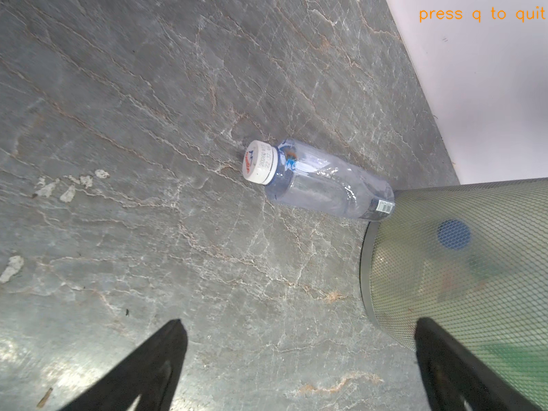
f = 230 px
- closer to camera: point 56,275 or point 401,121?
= point 56,275
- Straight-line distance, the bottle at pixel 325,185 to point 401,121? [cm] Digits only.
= 24.1
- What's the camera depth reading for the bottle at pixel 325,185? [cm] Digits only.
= 20.4
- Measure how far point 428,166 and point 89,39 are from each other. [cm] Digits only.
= 47.0
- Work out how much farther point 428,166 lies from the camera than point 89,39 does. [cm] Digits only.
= 23.4
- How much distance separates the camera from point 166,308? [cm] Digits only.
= 19.4
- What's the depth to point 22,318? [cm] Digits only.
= 15.6
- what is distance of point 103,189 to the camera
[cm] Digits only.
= 17.2
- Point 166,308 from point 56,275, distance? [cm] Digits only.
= 7.1
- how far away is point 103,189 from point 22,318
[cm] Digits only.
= 8.3
